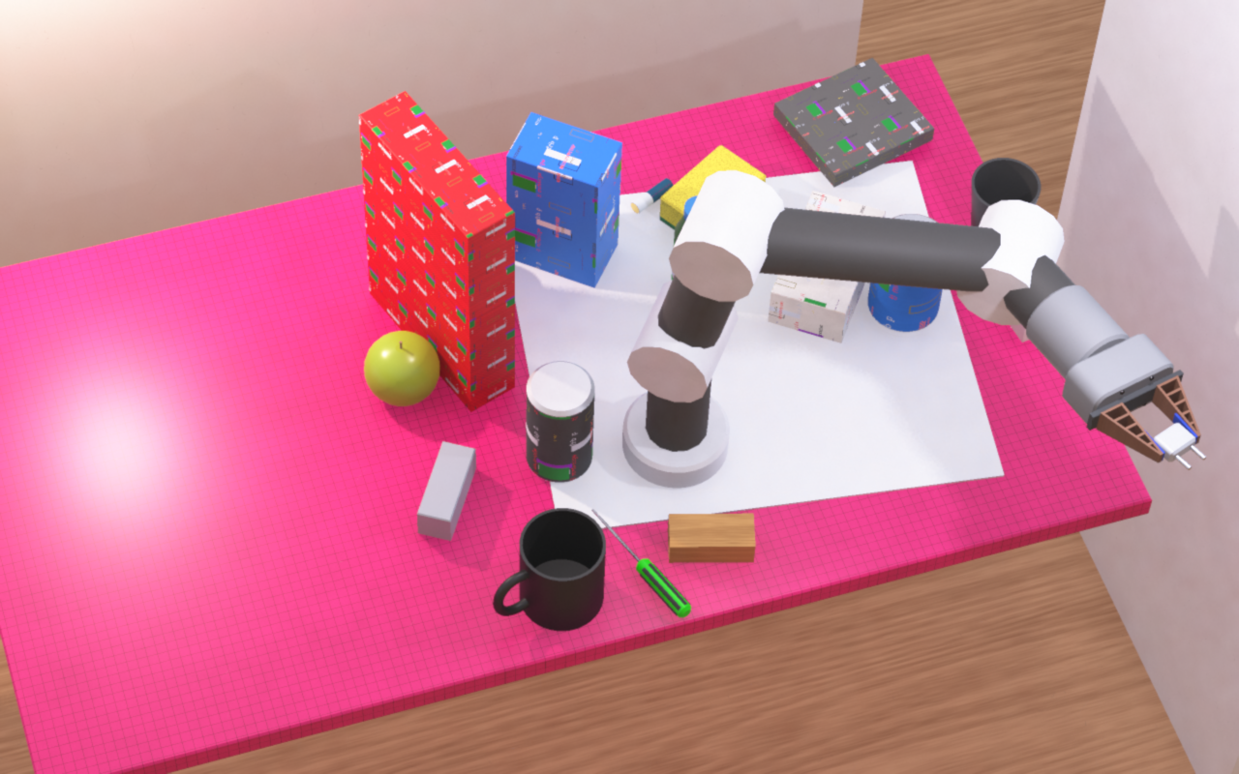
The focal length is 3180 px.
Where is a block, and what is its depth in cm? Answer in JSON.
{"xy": [446, 491], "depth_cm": 309.7}
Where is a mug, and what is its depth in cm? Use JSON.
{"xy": [558, 571], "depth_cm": 308.5}
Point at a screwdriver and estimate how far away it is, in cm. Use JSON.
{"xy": [656, 580], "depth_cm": 306.4}
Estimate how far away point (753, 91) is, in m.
3.78
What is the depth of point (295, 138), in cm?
358.6
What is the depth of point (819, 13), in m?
3.70
